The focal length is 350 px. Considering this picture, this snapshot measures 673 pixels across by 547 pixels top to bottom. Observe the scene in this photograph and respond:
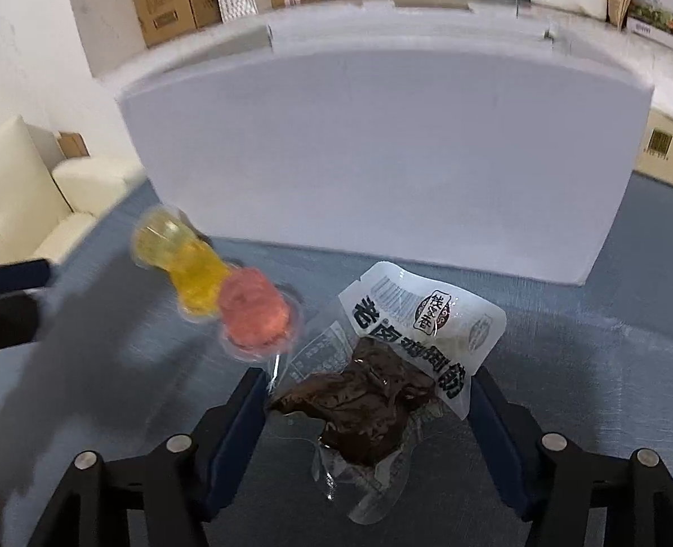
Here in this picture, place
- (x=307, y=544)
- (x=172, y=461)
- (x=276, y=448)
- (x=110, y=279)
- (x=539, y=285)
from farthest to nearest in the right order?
(x=110, y=279) > (x=539, y=285) > (x=276, y=448) > (x=307, y=544) > (x=172, y=461)

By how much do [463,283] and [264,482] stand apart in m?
0.136

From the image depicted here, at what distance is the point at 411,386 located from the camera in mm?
107

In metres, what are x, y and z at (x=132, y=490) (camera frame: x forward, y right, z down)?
(0.057, -0.048, 0.049)

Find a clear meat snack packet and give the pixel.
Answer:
(370,389)

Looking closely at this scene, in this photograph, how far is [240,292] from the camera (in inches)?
6.38

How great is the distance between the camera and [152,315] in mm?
195

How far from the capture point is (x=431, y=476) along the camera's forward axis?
0.372ft

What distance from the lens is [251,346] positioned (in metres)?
0.167

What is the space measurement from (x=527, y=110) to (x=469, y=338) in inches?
3.43

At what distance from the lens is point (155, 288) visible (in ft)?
0.691

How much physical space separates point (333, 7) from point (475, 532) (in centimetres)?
49.1

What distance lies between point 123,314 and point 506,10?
1.454 feet

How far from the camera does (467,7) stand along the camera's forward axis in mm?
272

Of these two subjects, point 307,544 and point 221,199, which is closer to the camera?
point 307,544

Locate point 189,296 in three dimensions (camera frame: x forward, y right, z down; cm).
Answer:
(18.4, -8.3, 1.3)

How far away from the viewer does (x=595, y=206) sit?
119 millimetres

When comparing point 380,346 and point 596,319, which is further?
point 596,319
